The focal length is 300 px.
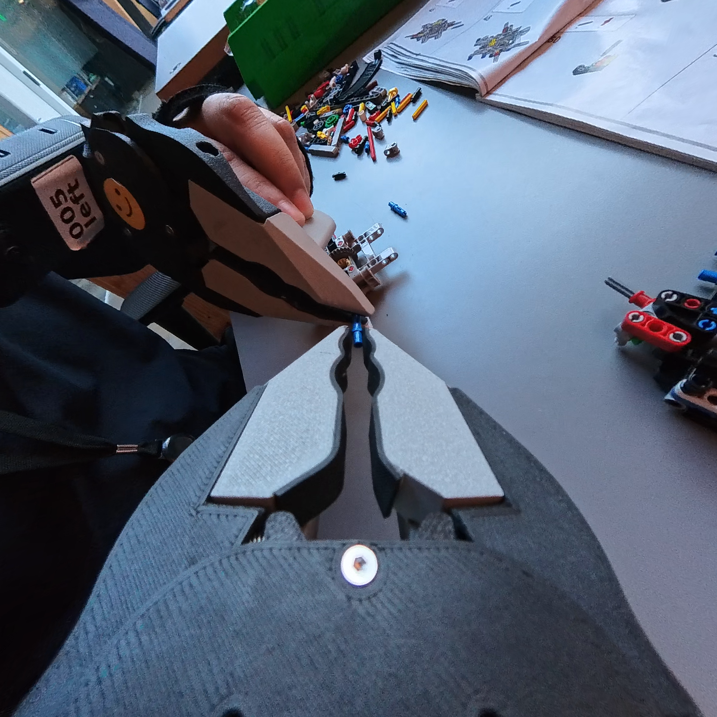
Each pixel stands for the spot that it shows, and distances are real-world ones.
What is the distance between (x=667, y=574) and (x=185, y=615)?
0.172 meters

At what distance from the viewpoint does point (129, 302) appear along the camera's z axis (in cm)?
50.3

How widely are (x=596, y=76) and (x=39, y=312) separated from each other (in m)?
0.485

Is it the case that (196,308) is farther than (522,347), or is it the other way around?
(196,308)

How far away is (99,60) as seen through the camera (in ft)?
12.498

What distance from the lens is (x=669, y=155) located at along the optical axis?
0.184 metres

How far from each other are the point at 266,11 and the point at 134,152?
1.617ft

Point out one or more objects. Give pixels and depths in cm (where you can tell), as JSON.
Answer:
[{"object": "open instruction booklet", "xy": [582, 66], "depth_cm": 23.8}, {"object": "loose blue pin", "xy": [397, 209], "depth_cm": 27.2}, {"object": "green bin", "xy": [310, 35], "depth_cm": 45.7}, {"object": "small blue pin", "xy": [357, 334]}]

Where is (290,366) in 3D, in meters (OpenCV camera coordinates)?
(-0.024, 0.003, 0.105)

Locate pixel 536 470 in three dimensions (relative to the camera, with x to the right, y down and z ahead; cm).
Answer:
(4.2, 2.6, 7.0)

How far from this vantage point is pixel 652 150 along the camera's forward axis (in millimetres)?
190

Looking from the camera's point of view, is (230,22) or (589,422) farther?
(230,22)

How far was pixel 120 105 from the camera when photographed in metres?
4.213

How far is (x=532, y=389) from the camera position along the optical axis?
6.60 inches

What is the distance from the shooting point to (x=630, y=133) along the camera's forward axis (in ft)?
0.645

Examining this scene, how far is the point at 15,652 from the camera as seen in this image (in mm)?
185

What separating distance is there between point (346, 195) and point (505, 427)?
0.284 meters

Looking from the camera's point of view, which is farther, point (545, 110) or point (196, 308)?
point (196, 308)
